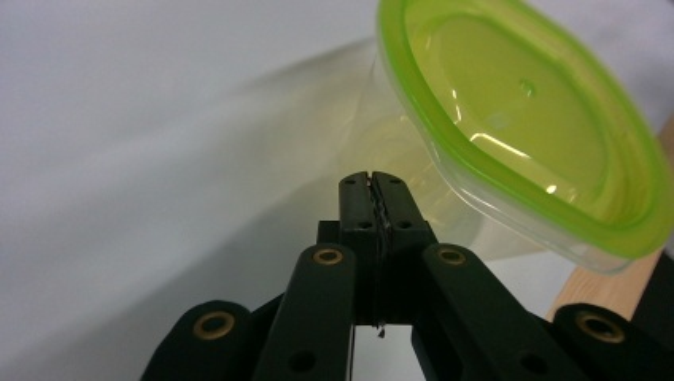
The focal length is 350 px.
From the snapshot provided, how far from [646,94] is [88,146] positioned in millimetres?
361

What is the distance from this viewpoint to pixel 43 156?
10.9cm

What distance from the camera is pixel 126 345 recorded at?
0.316 feet

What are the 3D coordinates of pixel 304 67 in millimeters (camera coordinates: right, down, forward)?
(-15, -58, 161)

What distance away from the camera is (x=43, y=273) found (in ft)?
0.318

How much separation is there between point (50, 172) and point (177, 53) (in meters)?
0.066

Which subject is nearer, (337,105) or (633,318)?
(337,105)

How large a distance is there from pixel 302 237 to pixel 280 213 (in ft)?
0.040

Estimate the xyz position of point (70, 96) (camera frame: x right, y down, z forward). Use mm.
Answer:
(-93, -33, 120)

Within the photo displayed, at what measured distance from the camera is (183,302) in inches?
4.16

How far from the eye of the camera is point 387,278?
0.260ft

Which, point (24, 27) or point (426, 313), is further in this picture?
point (24, 27)

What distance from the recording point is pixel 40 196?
0.104 metres

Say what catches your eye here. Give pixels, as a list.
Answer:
- green-lidded container (525, 119)

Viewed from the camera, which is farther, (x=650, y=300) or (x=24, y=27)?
(x=650, y=300)

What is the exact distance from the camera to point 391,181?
10.1cm

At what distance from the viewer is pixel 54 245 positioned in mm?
100

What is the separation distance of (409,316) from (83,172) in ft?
0.360
